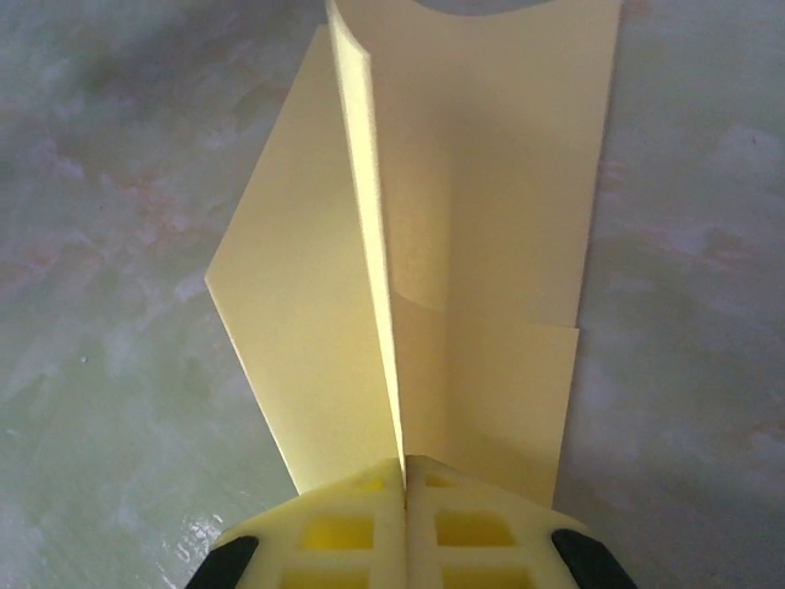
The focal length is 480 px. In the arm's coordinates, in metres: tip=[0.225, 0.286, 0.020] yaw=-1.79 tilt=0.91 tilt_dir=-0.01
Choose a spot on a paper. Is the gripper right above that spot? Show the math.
Paper: pixel (399, 319)
Where the gripper would land: (416, 485)
Gap right in the image: about -0.002 m
Gap up in the image: about 0.037 m
Image right, in the arm's axes = (cos(yaw), sin(yaw)) = (cos(-1.79), sin(-1.79)) = (-0.217, -0.976)
Image up, in the arm's axes = (-sin(yaw), cos(yaw)) = (0.976, -0.217)
Move = gap right * image right + gap up * image up = -0.002 * (-0.217, -0.976) + 0.037 * (0.976, -0.217) = (0.037, -0.006) m
Goal = tip + move = (0.225, 0.286) + (0.037, -0.006) = (0.262, 0.280) m
Length of the move = sqrt(0.037^2 + (-0.006)^2) = 0.037 m
Lined up (within 0.02 m)? 0.037 >= 0.02, so no
